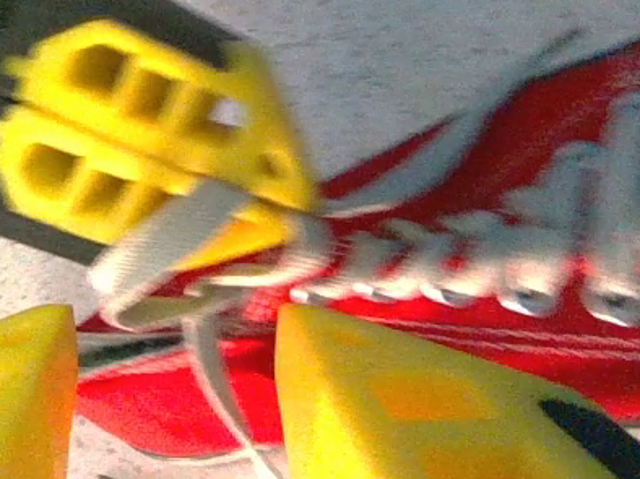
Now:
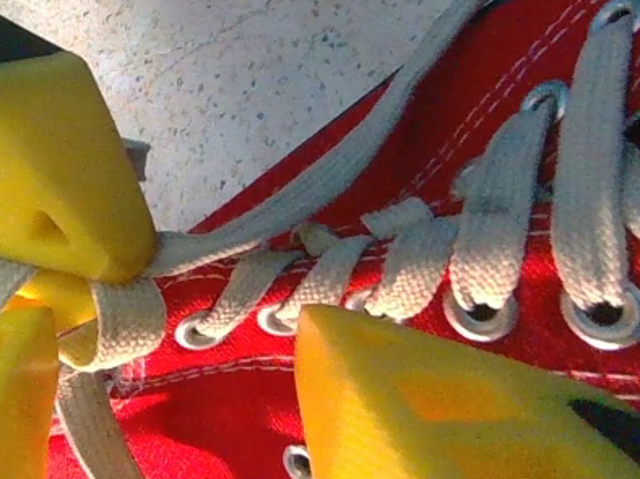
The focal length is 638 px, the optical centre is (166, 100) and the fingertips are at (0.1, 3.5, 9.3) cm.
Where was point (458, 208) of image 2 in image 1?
[516, 220]
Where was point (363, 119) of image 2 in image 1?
[430, 143]
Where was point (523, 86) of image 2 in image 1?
[561, 141]
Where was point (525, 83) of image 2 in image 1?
[562, 139]
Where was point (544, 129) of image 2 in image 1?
[578, 174]
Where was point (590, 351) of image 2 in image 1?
[611, 326]
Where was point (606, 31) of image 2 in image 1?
[630, 114]
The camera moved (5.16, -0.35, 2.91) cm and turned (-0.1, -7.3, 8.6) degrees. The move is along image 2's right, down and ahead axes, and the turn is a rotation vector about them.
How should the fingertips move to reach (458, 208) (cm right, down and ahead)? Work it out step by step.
In image 1: (516, 220)
Lens distortion: small
Without the rotation = (516, 220) rotated by (0.1, 7.3, -8.6) degrees = (646, 164)
Disparity in x = 646 - 458 = 188 px
Pixels from centre = 646 - 166 = 480 px
Depth = (focal length · move right - pixels from centre · move ahead) / disparity = (638 · 5.16 - 480 · 2.91) / 188 = (3292.08 - 1396.8) / 188 = 1895.28 / 188 = 10.1 cm
Right of the camera = (x - centre x) · depth / focal length = (458 - 166) · 10.1 / 638 = 4.6 cm
Down from the camera = (y - centre y) · depth / focal length = (208 - 100) · 10.1 / 638 = 1.7 cm
Offset = (right, down, depth) - fingertips = (4.6, 1.7, 10.1) - (0.1, 3.5, 9.3) = (4.5, -1.8, 0.8) cm
Between the fingers? no
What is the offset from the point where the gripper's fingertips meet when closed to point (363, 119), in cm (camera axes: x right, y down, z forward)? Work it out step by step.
In image 1: (430, 143)
Lens distortion: small
Without the rotation = (430, 143) rotated by (0.1, 7.3, -8.6) degrees = (534, 96)
Disparity in x = 534 - 363 = 171 px
Pixels from centre = 534 - 166 = 368 px
Depth = (focal length · move right - pixels from centre · move ahead) / disparity = (638 · 5.16 - 368 · 2.91) / 171 = (3292.08 - 1070.88) / 171 = 2221.2 / 171 = 13.0 cm
Right of the camera = (x - centre x) · depth / focal length = (363 - 166) · 13.0 / 638 = 4.0 cm
Down from the camera = (y - centre y) · depth / focal length = (119 - 100) · 13.0 / 638 = 0.4 cm
Offset = (right, down, depth) - fingertips = (4.0, 0.4, 13.0) - (0.1, 3.5, 9.3) = (3.9, -3.1, 3.7) cm
Between the fingers? no
